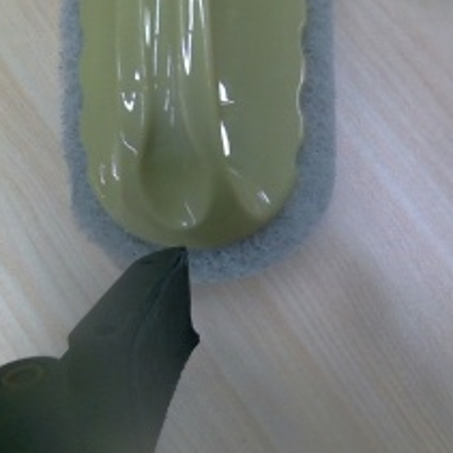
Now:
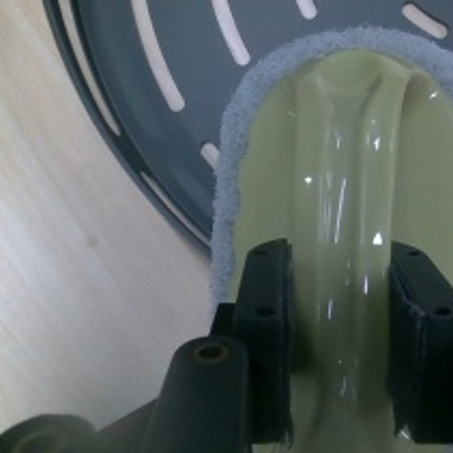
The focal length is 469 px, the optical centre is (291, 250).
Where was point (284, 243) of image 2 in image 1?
moved
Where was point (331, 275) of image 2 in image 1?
moved
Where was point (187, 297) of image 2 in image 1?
out of view
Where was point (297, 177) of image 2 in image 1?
moved
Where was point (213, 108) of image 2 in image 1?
out of view
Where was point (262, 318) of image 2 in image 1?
on the gripper
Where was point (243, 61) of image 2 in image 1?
out of view
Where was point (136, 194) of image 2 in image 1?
out of view
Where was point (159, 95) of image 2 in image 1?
out of view
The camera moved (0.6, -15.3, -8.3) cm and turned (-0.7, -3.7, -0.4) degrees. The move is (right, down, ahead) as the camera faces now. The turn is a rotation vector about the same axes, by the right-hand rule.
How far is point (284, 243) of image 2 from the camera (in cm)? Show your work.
Match in image 1: it moved, so can't triangulate
Estimated depth ≈ 10.5 cm
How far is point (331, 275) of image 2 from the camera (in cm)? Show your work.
Match in image 1: it moved, so can't triangulate
Estimated depth ≈ 9.1 cm
